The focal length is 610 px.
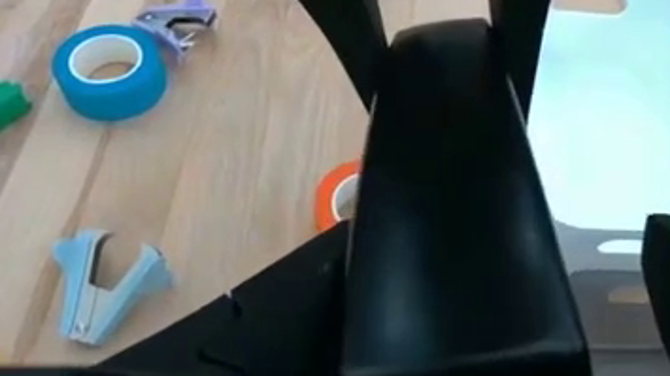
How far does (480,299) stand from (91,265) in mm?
298

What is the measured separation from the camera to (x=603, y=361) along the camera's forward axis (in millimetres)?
327

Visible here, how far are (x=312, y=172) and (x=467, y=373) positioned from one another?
0.326 metres

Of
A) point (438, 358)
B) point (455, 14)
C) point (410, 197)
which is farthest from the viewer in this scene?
point (455, 14)

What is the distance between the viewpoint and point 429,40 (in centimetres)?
15.9

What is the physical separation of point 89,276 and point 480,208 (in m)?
0.286

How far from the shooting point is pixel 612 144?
31.6 cm

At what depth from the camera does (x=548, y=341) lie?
6.9 cm

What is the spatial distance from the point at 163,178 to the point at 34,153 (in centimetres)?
7.8

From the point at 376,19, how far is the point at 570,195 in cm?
17.6

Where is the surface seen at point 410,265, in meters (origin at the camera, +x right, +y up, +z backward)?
(0.011, -0.011, -0.086)

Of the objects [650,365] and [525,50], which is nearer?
[525,50]

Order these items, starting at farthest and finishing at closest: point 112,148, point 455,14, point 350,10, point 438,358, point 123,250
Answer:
point 455,14
point 112,148
point 123,250
point 350,10
point 438,358

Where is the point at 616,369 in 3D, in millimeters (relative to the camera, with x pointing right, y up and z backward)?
(155, -101, -324)

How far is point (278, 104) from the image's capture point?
423 millimetres

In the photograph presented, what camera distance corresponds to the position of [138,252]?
1.203 ft

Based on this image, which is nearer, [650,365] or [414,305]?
[414,305]

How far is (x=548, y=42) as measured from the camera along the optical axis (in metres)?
0.379

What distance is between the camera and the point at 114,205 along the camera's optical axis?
1.253 feet

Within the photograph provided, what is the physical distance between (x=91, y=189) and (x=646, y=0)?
0.376 meters

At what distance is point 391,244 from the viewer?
0.091 metres

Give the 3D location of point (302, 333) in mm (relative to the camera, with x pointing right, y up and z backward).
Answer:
(-3, -17, -76)
